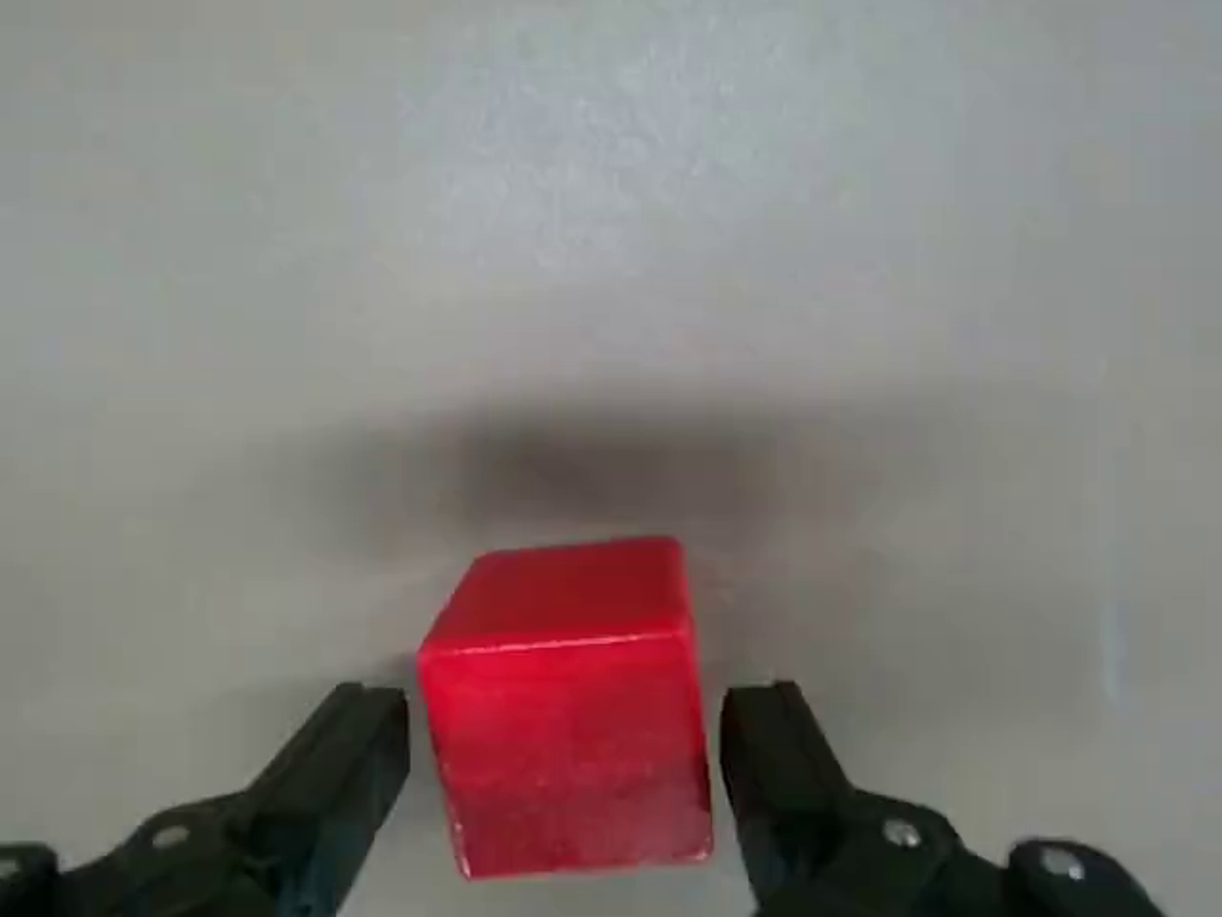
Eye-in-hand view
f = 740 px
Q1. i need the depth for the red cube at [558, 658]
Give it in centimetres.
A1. 11.7

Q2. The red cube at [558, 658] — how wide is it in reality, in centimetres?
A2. 4.4

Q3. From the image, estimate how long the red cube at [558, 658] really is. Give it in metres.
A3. 0.063

